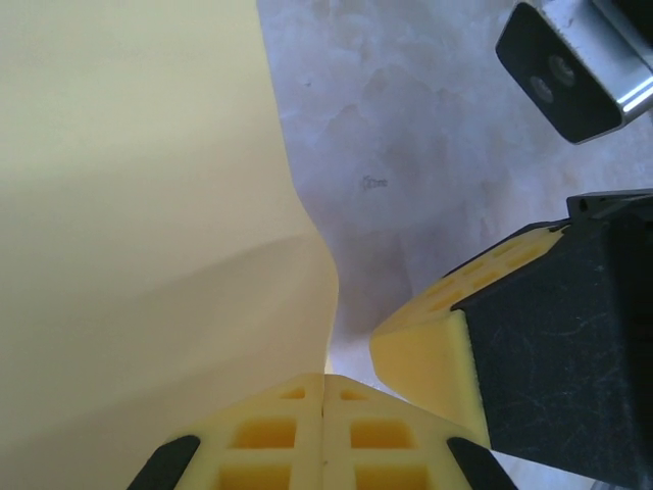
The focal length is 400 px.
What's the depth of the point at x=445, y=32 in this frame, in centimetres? 19.2
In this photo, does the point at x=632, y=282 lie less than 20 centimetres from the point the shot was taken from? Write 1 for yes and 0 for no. 1
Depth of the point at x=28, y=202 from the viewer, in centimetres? 9.4
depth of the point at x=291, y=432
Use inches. 2.8
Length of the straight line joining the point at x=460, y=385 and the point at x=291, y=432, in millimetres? 42
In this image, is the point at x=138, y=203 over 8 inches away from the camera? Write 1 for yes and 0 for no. 0
